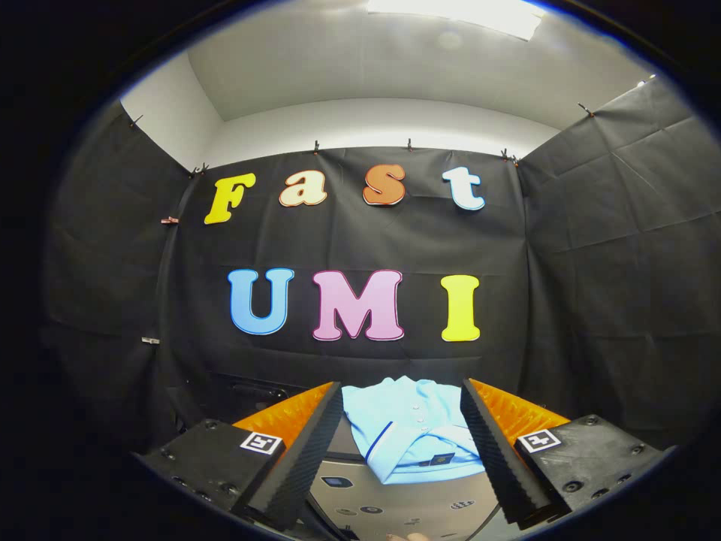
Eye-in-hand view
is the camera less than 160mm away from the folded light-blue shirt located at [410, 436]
no
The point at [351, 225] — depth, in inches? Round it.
42in
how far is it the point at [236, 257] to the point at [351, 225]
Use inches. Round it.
23in
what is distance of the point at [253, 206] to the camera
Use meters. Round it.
1.15m
